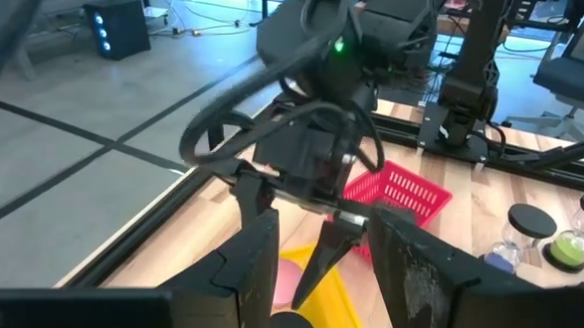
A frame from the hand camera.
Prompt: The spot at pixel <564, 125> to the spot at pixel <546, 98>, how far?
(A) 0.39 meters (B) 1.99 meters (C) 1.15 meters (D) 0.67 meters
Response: (D) 0.67 meters

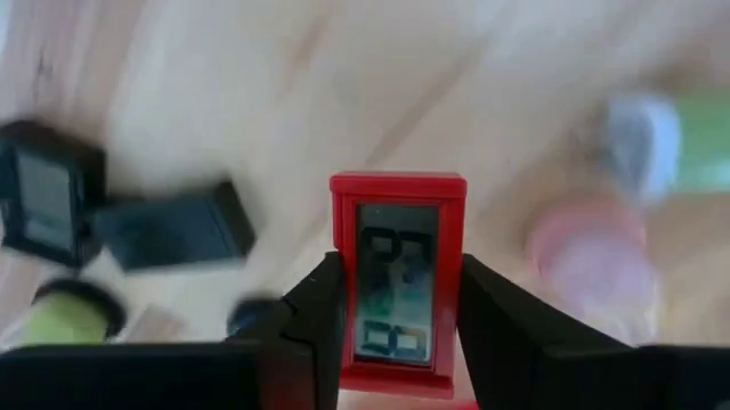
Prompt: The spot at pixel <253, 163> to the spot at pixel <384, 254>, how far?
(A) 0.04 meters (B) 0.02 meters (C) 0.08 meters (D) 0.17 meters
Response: (C) 0.08 meters

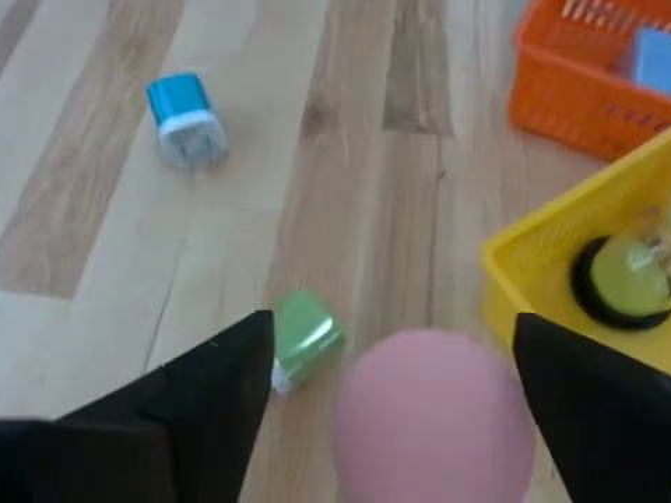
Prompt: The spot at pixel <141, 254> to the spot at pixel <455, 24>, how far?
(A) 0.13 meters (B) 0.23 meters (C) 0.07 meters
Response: (B) 0.23 meters

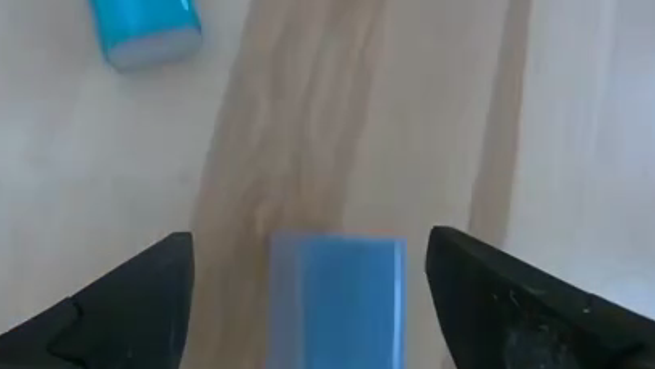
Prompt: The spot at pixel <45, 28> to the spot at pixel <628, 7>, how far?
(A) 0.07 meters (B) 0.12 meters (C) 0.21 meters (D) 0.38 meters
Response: (C) 0.21 meters

